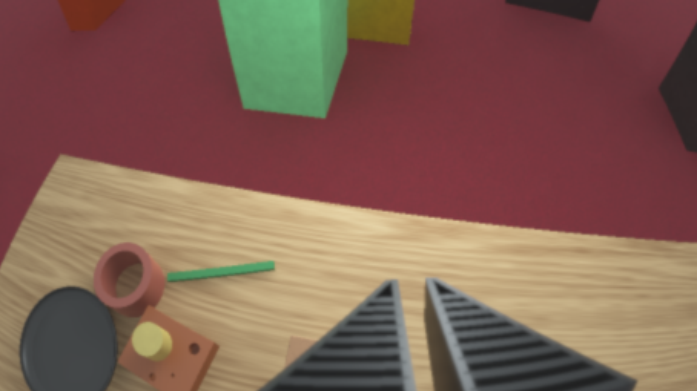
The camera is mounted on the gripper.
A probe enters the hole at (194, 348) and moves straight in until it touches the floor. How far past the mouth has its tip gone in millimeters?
roughly 11 mm

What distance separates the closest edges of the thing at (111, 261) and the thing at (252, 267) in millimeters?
roughly 8 mm

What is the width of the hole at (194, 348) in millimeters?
roughly 17 mm

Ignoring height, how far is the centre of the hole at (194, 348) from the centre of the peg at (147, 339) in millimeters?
roughly 57 mm

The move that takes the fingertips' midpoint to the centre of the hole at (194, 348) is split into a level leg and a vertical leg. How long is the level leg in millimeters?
roughly 239 mm

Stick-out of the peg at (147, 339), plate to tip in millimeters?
roughly 31 mm

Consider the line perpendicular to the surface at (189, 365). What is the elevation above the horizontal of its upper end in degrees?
roughly 90 degrees

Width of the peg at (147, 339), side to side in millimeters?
roughly 47 mm

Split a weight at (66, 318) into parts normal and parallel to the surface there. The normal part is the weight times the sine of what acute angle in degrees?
roughly 90 degrees

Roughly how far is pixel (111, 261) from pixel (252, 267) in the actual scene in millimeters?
roughly 226 mm

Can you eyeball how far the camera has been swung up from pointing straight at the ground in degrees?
roughly 33 degrees

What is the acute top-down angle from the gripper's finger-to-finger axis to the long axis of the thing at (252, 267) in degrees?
roughly 11 degrees

